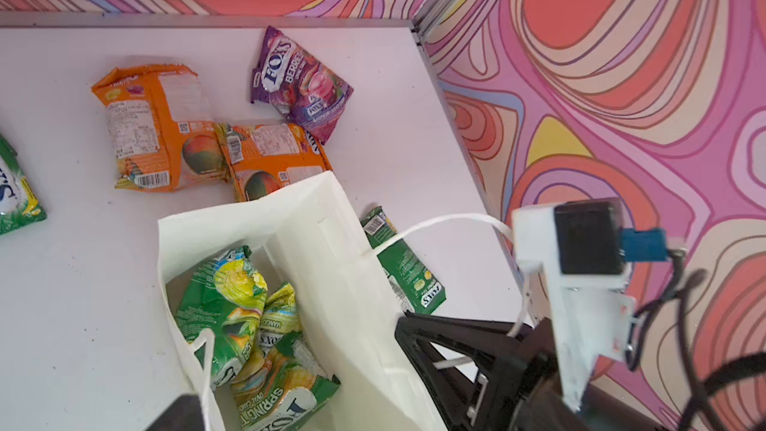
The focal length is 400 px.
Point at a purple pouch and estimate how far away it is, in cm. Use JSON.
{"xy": [293, 81], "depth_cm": 58.6}
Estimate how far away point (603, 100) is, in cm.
58.8
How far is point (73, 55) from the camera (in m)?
0.494
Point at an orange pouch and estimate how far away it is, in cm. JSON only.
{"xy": [169, 156], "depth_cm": 46.5}
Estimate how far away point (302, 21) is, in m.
0.692
